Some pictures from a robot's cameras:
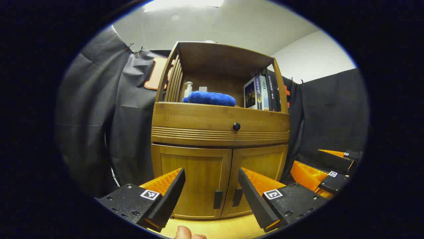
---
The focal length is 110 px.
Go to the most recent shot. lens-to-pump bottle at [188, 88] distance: 571 millimetres
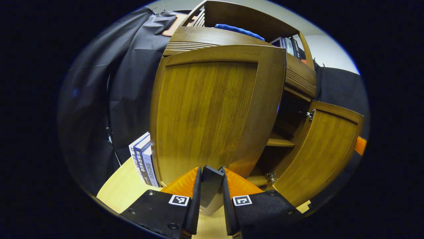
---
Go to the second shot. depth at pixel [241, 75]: 115 millimetres
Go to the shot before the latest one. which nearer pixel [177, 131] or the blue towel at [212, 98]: pixel [177, 131]
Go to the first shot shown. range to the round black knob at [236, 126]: 323 millimetres
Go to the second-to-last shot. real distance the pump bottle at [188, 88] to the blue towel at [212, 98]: 272 millimetres
